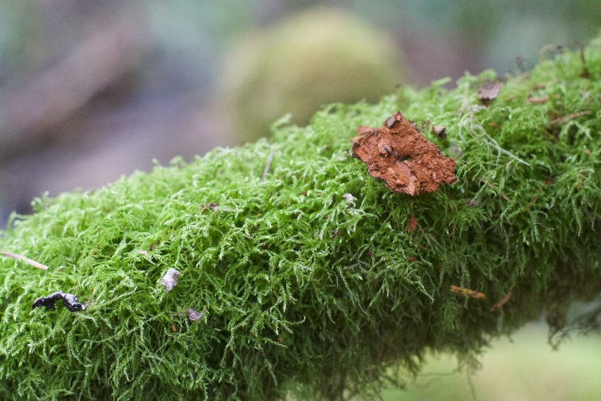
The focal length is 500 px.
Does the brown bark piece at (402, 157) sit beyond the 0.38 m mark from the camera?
No.
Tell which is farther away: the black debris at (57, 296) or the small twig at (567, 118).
Probably the small twig.
